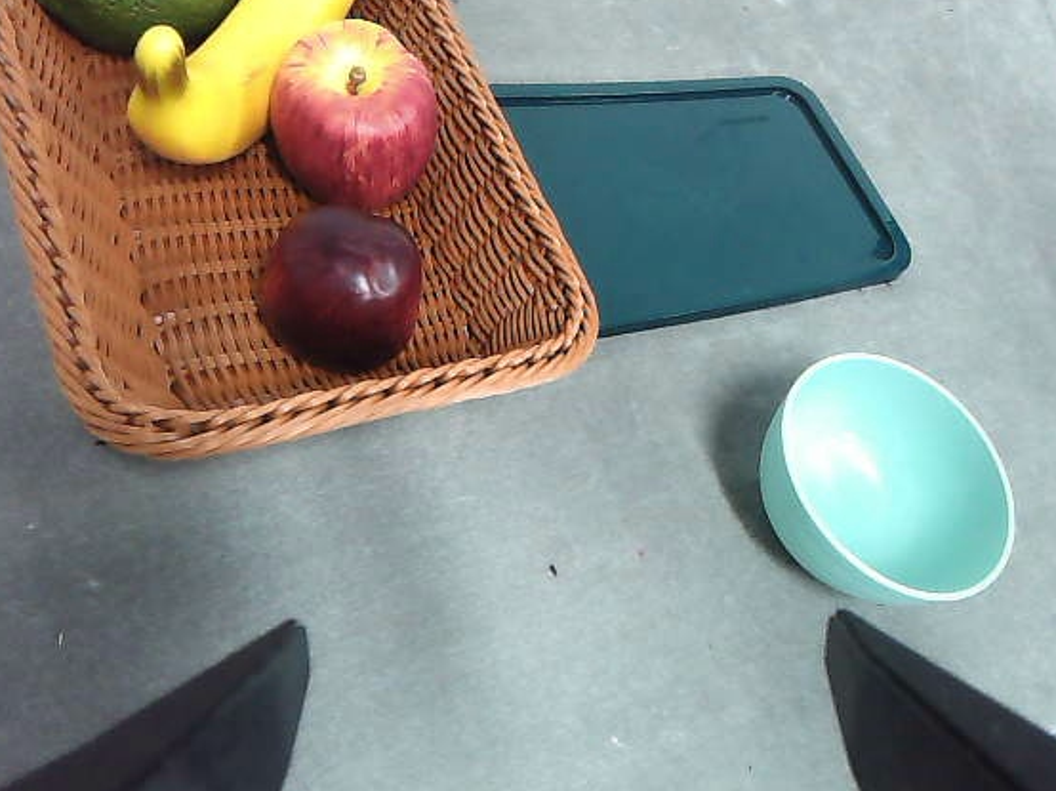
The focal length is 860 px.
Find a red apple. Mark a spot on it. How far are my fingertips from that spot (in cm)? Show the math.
Where the fingertips would meet: pixel (577, 640), depth ≈ 12.3 cm
Red apple: pixel (353, 111), depth ≈ 35.0 cm
Forward = object depth − fingertip depth = 35.0 − 12.3 = 22.7 cm
Right of the fingertips ≈ -8.8 cm
Down from the fingertips ≈ -15.9 cm
Total distance = √(forward² + right² + down²) = √(22.7² + (-8.8)² + (-15.9)²) = 29.1 cm
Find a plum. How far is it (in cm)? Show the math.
Pixel: (342, 284)
Edge pixels: (261, 267), (417, 311)
Span in the image = √((417 − 261)² + (311 − 267)²) = 162 px
Actual span ≈ 6.0 cm
Distance = focal length × actual span ÷ span in the image = 860 × 6.0 ÷ 162 = 31.9 cm
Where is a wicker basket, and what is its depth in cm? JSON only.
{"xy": [519, 277], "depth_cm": 37.8}
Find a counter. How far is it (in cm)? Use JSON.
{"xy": [519, 696], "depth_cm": 33.8}
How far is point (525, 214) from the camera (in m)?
0.374
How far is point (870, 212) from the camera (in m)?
0.552
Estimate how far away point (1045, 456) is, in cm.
50.8
